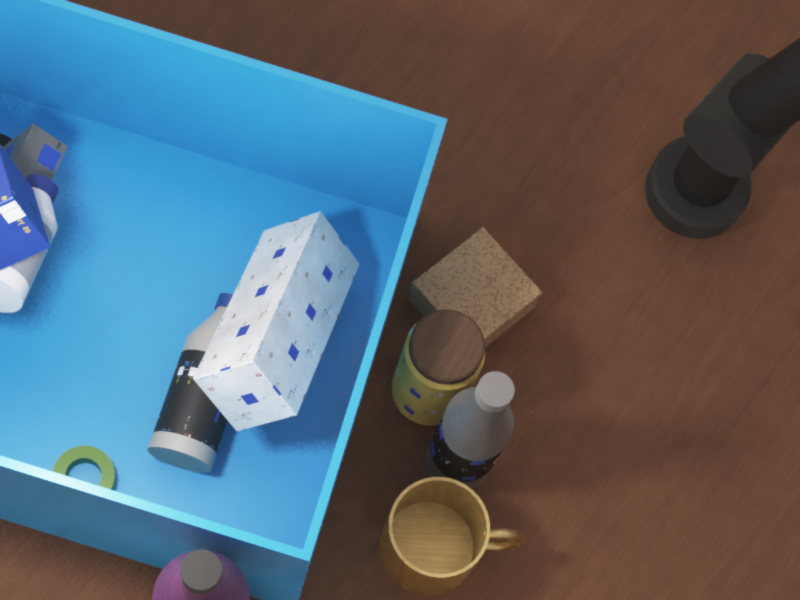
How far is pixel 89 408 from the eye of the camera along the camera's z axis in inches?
65.55

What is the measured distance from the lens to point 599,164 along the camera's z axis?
71.01 inches

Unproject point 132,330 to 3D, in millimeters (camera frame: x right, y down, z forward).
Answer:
(-249, 28, 1694)

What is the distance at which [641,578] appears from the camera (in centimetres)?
166.8

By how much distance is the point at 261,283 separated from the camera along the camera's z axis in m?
1.62

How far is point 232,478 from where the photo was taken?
165.7 centimetres

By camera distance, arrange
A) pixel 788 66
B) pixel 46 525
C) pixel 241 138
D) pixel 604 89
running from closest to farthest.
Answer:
pixel 788 66 < pixel 46 525 < pixel 241 138 < pixel 604 89

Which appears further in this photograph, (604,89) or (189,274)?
(604,89)

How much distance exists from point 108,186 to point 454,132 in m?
0.34

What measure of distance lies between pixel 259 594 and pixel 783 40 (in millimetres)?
784

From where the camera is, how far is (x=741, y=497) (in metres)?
1.70

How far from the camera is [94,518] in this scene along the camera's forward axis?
150.6 cm

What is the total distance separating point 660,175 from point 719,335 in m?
0.17

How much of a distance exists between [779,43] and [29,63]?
2.482 ft

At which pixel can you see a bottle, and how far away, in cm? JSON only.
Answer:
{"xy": [473, 431], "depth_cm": 152.6}

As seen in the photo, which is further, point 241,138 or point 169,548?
point 241,138

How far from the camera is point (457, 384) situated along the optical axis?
158.2 centimetres

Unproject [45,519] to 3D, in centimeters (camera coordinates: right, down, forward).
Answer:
(-30.5, 18.9, 157.0)
